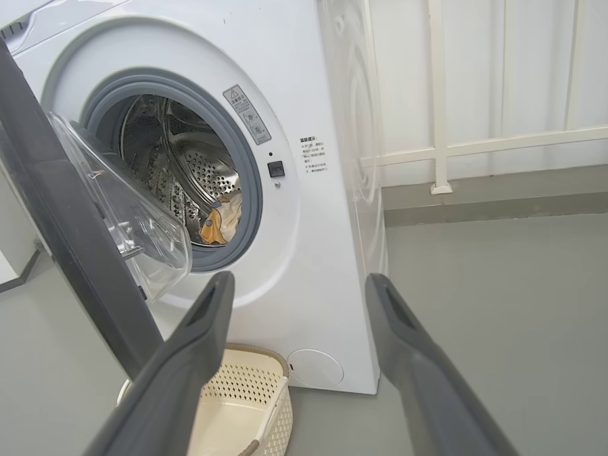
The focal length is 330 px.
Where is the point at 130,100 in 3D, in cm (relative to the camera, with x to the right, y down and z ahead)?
(-26.6, -19.6, 49.1)

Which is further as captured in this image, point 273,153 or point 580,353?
point 580,353

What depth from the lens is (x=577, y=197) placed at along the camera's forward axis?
3.439 ft

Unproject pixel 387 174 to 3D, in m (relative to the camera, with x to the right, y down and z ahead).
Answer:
(0.303, -0.192, 1.212)

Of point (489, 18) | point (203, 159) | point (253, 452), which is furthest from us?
point (489, 18)

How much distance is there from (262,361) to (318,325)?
13.8 cm

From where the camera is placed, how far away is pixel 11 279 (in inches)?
53.22

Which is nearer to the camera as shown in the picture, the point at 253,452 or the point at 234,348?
the point at 253,452

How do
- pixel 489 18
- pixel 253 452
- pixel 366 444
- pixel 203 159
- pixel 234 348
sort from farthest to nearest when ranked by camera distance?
pixel 489 18, pixel 203 159, pixel 234 348, pixel 366 444, pixel 253 452

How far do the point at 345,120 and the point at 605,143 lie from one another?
44.32 inches

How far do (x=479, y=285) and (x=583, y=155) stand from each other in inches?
26.99

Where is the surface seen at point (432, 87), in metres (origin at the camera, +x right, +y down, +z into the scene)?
(0.393, -0.430, 1.021)

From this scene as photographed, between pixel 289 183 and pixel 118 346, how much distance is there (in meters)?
0.287

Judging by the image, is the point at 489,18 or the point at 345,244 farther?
the point at 489,18

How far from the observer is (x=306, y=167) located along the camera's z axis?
1.374 ft

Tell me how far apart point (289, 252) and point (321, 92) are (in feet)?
0.739

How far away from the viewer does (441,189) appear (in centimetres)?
116.4

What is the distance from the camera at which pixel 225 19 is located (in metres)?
0.363

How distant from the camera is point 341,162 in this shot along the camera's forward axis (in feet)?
1.342

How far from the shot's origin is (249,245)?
52.4 cm

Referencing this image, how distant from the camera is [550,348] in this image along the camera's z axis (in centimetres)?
62.3

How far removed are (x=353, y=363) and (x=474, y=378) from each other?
0.231 metres

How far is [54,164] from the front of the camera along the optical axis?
0.211m
